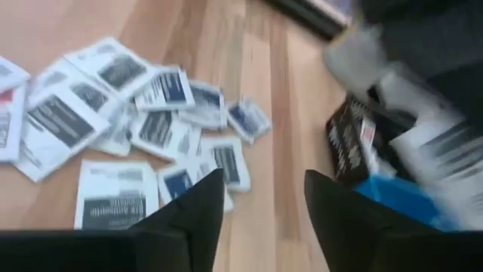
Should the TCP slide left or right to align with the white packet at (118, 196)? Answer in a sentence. To reach the white packet at (118, 196), the hand has to go left.
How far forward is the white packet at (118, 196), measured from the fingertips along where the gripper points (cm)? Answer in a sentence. Only counting the approach direction, the white packet at (118, 196) is forward of the fingertip plane by 4.3 cm.
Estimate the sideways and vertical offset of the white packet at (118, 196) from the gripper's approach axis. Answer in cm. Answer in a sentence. In the tool frame, pointing the fingers straight at the white packet at (118, 196) calls for a shift of 9.4 cm to the left and 4.0 cm down.
